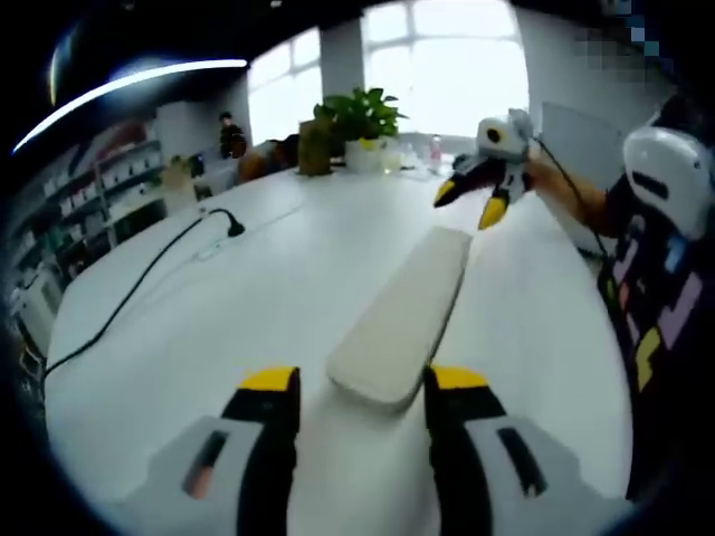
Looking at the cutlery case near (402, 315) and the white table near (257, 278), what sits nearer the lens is the cutlery case.
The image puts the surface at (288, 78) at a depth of 249.5 cm.
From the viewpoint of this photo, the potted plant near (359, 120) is 78.7 cm away.
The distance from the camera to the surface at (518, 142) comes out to 23.0 cm.
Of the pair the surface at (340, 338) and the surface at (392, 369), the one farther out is the surface at (340, 338).
